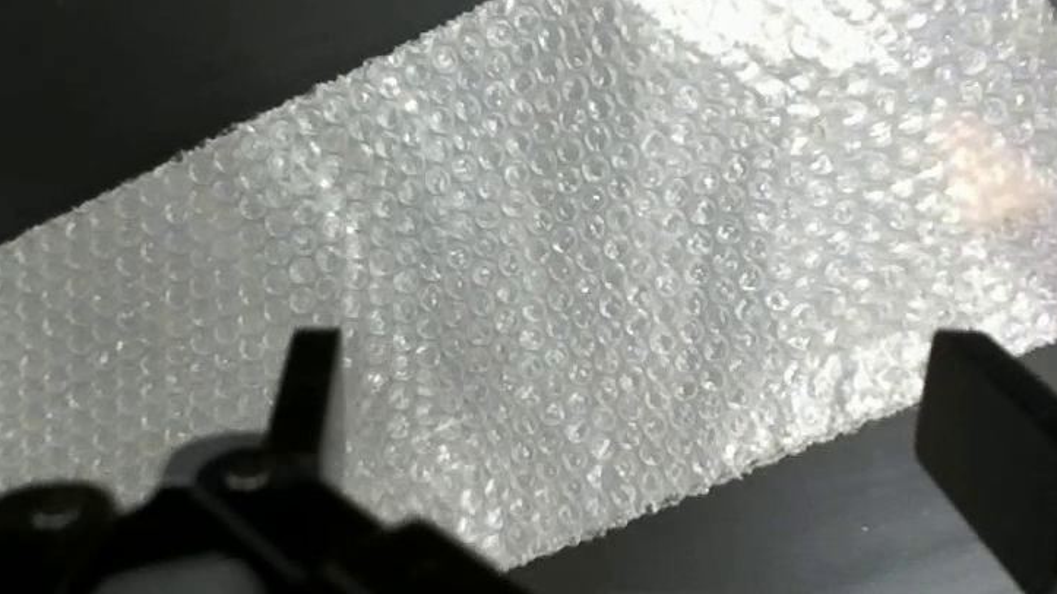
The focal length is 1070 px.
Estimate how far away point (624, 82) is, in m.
0.418
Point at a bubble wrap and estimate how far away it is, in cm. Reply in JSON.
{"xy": [489, 214], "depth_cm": 42.9}
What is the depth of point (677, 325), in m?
0.432
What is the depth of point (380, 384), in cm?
44.0
